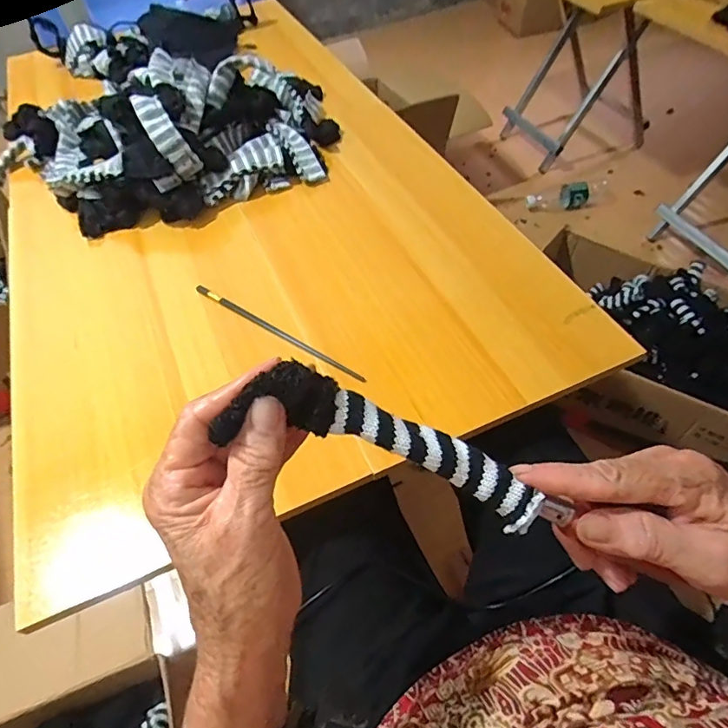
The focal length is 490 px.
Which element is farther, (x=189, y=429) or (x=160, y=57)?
(x=160, y=57)

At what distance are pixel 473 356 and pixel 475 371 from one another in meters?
0.020

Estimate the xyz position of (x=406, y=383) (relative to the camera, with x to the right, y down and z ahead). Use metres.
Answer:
(0.042, 0.019, 0.481)

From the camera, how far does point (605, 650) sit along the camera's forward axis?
0.316 metres

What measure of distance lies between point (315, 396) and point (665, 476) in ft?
0.568

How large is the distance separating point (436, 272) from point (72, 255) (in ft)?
1.529

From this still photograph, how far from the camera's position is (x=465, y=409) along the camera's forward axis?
0.456 m

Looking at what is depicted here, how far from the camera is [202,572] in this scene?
205 mm

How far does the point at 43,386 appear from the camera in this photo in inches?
19.55

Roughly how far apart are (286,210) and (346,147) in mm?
170

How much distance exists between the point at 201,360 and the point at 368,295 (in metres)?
0.196

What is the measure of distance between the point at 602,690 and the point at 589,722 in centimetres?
2.4

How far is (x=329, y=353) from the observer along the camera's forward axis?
1.638 feet

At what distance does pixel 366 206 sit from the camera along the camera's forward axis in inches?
25.88

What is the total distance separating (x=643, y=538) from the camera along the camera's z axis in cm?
23.4

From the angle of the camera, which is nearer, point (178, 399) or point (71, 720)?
point (178, 399)

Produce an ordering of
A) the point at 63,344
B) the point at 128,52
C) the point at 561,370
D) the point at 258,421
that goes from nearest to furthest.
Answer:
the point at 258,421 < the point at 561,370 < the point at 63,344 < the point at 128,52

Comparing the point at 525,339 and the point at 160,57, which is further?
the point at 160,57

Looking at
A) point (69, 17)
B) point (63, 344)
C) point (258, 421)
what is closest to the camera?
point (258, 421)

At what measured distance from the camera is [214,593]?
0.203 m

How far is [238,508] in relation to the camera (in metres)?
0.207

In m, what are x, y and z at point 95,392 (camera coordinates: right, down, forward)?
(-0.276, 0.030, 0.496)

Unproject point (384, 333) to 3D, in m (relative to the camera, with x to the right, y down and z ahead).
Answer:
(0.022, -0.032, 0.521)
